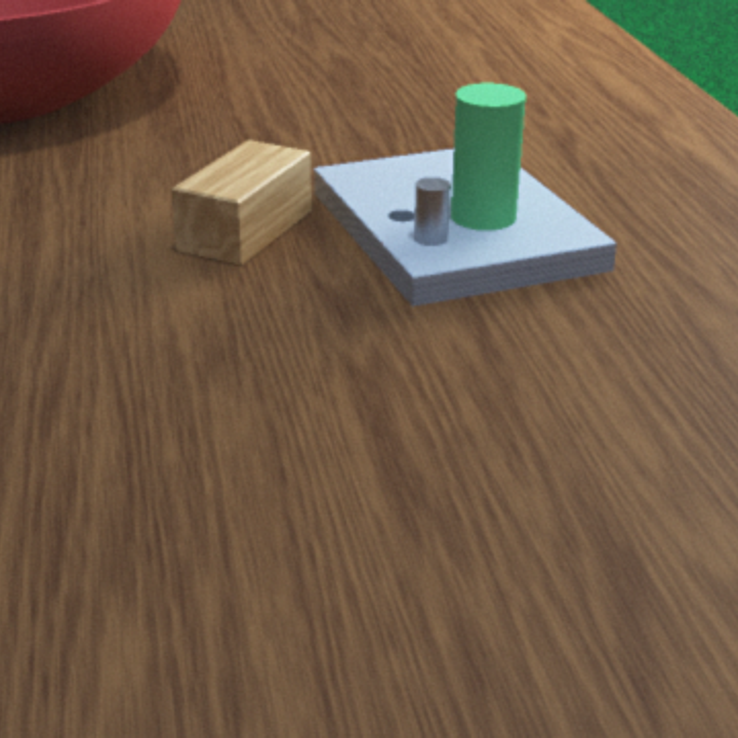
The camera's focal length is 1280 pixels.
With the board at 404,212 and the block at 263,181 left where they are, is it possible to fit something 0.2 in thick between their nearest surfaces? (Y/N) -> Y
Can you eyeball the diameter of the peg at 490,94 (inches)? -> 1.1
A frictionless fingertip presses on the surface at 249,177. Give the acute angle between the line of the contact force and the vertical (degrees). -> 1
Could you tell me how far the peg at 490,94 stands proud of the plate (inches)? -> 2.1
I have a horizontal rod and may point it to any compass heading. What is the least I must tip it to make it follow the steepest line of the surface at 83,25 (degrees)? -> 82
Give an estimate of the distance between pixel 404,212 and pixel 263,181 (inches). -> 2.5
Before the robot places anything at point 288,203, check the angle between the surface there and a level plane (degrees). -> 90
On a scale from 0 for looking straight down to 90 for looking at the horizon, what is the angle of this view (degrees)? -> 59
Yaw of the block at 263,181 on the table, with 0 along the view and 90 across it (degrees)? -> 25
